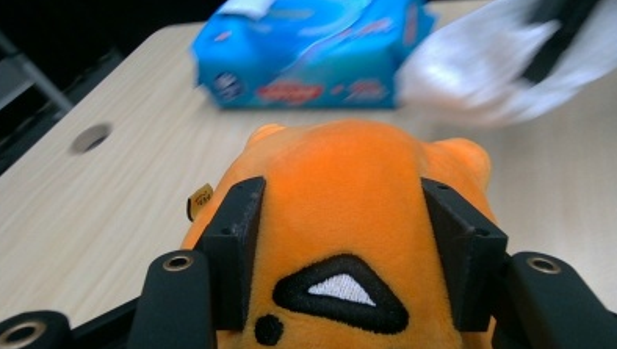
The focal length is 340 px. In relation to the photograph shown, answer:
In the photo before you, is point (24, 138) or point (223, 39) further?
point (24, 138)

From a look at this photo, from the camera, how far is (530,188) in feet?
0.705

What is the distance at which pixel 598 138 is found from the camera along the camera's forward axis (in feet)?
0.742

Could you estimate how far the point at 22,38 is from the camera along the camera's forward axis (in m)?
1.679

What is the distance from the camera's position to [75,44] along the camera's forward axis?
73.86 inches

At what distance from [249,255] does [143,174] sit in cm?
27.8

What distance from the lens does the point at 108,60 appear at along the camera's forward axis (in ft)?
7.224

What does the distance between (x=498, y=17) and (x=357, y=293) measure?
0.124 m

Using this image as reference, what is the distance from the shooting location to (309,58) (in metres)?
0.274

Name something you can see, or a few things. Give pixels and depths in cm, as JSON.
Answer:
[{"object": "blue pack", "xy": [313, 50], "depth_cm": 27.1}]

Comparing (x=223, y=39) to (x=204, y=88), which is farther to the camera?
(x=204, y=88)

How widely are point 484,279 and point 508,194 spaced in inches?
6.68

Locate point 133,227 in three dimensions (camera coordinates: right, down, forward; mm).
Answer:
(-144, 44, 278)

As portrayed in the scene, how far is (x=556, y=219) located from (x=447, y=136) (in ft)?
0.296

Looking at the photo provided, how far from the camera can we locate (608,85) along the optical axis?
253 millimetres

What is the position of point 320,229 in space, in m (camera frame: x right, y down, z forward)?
(0.003, 0.014, 0.089)

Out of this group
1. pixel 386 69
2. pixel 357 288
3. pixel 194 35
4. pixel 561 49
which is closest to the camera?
pixel 357 288

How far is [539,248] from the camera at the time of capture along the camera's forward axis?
190mm
